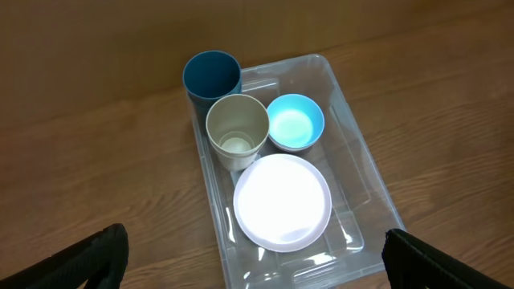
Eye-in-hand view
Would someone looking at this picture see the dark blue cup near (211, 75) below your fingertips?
No
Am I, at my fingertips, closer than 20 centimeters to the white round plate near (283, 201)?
No
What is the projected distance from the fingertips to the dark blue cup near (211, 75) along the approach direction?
38.3 centimeters
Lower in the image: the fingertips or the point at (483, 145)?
The fingertips
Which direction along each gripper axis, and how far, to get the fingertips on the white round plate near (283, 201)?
Right 4.9 centimeters, down 25.0 centimeters, forward 34.0 centimeters
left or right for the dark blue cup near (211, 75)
Left
